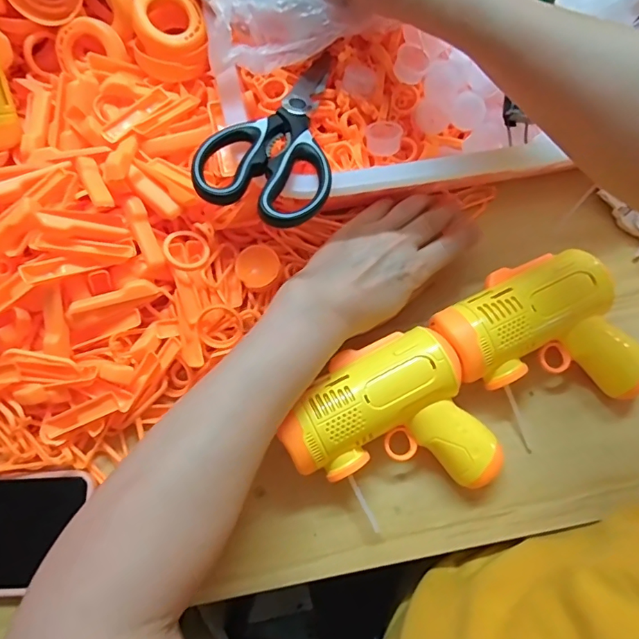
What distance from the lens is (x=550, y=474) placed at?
360 mm

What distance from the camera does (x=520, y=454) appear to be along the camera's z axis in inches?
14.30

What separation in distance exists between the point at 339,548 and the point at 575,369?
0.758 feet

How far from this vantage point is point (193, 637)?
1.280 feet

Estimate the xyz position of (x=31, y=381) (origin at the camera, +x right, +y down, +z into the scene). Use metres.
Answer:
(-0.202, 0.043, 0.329)

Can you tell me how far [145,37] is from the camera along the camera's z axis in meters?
0.374

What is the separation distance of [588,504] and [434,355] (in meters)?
0.170

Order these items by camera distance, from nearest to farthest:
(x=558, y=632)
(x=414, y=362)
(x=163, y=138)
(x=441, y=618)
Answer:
1. (x=558, y=632)
2. (x=441, y=618)
3. (x=414, y=362)
4. (x=163, y=138)

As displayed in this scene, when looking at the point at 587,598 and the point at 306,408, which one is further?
the point at 306,408

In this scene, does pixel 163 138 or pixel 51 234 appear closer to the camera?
pixel 51 234

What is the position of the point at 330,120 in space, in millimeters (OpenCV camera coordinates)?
(9, -160, 376)

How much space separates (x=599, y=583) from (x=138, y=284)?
1.094 feet

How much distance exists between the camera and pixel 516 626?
23.7 centimetres

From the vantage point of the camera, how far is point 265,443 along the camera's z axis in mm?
270

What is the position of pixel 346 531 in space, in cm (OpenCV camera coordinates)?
(2.0, 15.7, 34.8)

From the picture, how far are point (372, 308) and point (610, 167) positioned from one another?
15.9cm

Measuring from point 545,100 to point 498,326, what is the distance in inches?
5.75

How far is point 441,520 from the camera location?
34.8 centimetres

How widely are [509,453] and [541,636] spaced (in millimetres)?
153

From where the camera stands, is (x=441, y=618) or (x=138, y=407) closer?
(x=441, y=618)

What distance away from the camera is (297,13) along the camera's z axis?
1.124ft

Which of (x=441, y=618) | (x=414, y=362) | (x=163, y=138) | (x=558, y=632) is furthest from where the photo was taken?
(x=163, y=138)

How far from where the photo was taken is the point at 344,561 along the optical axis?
339 millimetres
